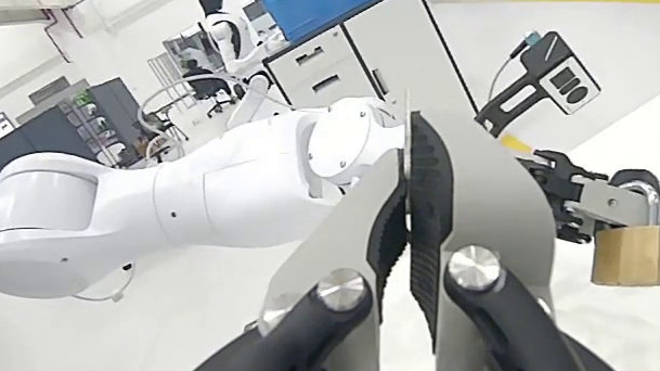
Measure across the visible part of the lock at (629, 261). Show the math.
Actual span: about 3.6 cm
Endpoints: (629, 227), (629, 286)
Span in the image = 286 - 227 = 59 px
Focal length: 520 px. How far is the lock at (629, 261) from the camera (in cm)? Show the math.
Depth = focal length * actual span / span in the image = 520 * 3.6 / 59 = 31.7 cm
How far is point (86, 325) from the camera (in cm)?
316.8
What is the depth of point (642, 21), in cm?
318.6
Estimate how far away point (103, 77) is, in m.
6.451
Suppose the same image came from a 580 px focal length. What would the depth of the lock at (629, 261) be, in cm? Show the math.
Depth = focal length * actual span / span in the image = 580 * 3.6 / 59 = 35.4 cm
